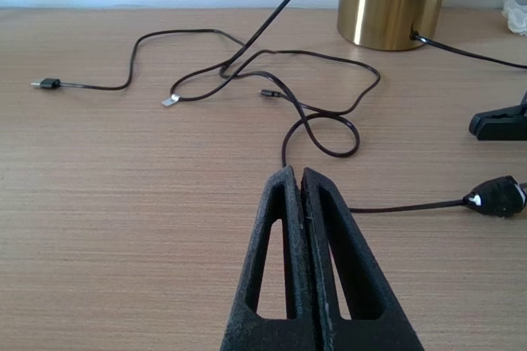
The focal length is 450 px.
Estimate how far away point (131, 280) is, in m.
0.318
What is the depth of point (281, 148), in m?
0.410
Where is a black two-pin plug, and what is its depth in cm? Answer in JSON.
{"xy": [500, 198], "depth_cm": 34.1}
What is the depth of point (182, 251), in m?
0.334
